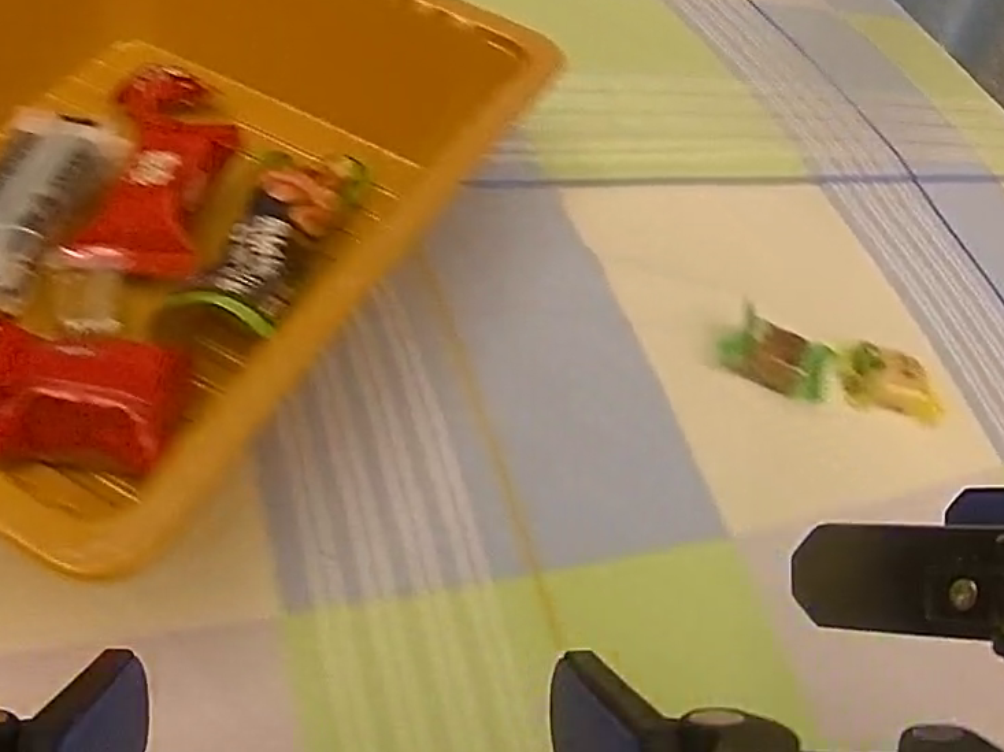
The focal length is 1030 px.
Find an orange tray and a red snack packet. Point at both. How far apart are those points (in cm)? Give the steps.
Orange tray: pixel (321, 52), depth ≈ 39.1 cm
Red snack packet: pixel (92, 404), depth ≈ 27.5 cm
Gap across the image ≈ 15.5 cm
Depth gap = 39.1 − 27.5 = 11.6 cm
Total distance = √(gap across the image² + depth gap²) = √(15.5² + 11.6²) = 19.4 cm
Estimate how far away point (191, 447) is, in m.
0.228
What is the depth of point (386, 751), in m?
0.256
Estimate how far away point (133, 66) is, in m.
0.412
